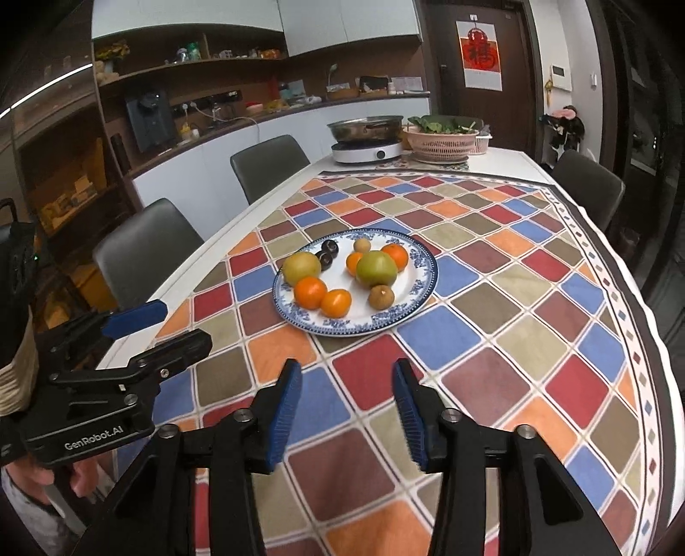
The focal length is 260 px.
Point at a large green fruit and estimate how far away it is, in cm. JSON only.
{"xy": [376, 269], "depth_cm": 29.2}
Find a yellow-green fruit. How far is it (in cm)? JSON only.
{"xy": [303, 263], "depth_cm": 32.4}
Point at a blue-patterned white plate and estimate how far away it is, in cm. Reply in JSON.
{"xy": [415, 284], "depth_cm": 31.1}
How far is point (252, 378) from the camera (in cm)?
25.6
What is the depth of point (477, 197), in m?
0.500
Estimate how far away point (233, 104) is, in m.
1.363
